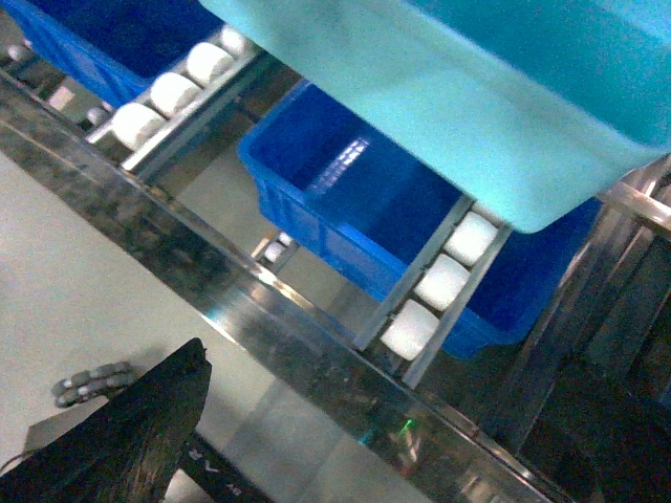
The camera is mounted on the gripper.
<question>will need to grip the rollers at x=446, y=277, how wide is it
(Unit: inches)</question>
<answer>About 1.7 inches across.</answer>
<question>Which is nearest the camera out of the bin at x=451, y=85 and the rollers at x=446, y=277?</question>
<answer>The bin is closer.</answer>
